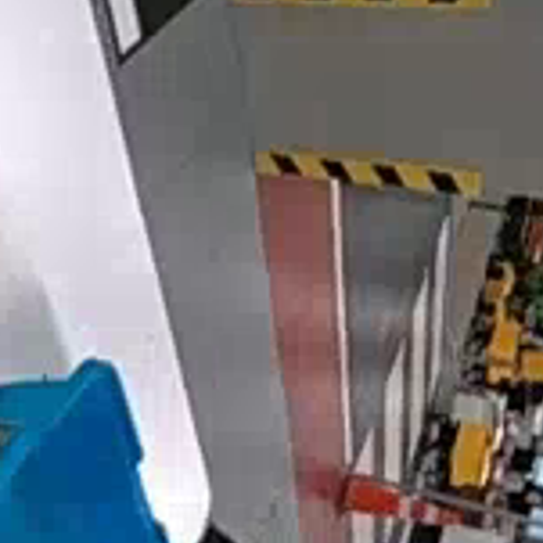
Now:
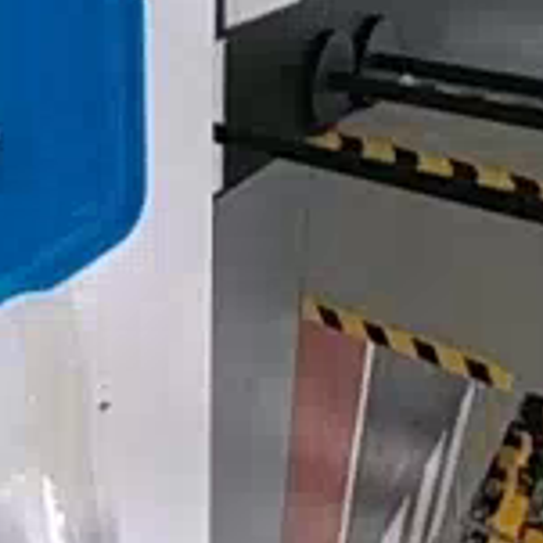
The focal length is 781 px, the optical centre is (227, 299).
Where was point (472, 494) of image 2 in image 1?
[465, 331]
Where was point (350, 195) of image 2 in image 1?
[277, 24]
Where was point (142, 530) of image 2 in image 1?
[83, 310]
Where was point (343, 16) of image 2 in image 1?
out of view
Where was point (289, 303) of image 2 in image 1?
[241, 159]
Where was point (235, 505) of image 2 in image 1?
[231, 374]
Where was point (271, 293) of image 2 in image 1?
[219, 149]
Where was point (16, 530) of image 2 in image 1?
out of view
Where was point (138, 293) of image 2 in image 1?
out of view
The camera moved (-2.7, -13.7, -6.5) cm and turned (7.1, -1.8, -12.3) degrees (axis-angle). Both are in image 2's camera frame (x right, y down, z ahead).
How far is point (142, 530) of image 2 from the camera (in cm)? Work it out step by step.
In image 1: (83, 310)
Lens distortion: small
Corrected for the turn = (83, 310) rotated by (-7.1, 1.8, 12.3) degrees = (98, 378)
Shift in y = 378 - 530 = -152 px
Pixels from centre = 378 - 299 = 79 px
Depth = (focal length × move down - pixels from centre × move ahead) / shift = (781 × (-13.7) - 79 × (-6.5)) / (-152) = (-10699.7 - (-513.5)) / (-152) = -10186.2 / (-152) = 67.0 cm
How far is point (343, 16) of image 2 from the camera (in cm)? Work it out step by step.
In image 1: out of view, so can't triangulate
Estimated depth ≈ 252.4 cm
